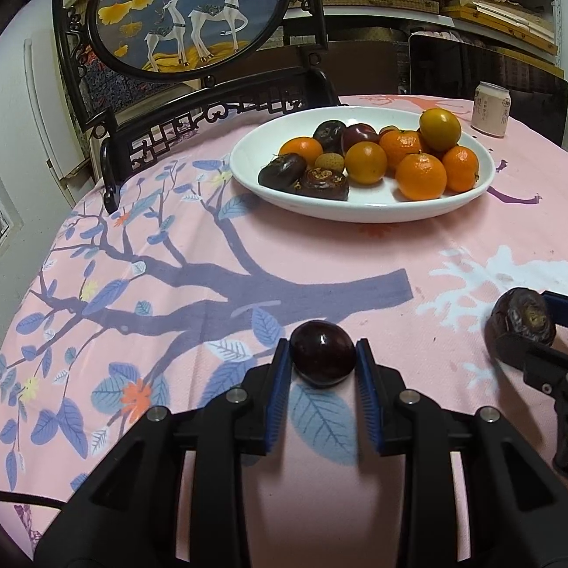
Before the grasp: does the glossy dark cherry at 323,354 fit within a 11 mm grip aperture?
No.
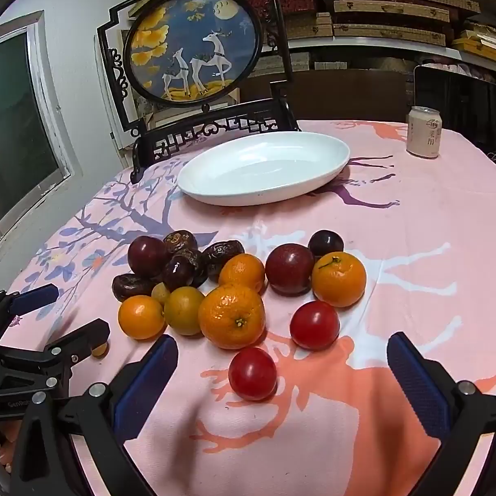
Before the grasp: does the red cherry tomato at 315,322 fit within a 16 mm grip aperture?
No.
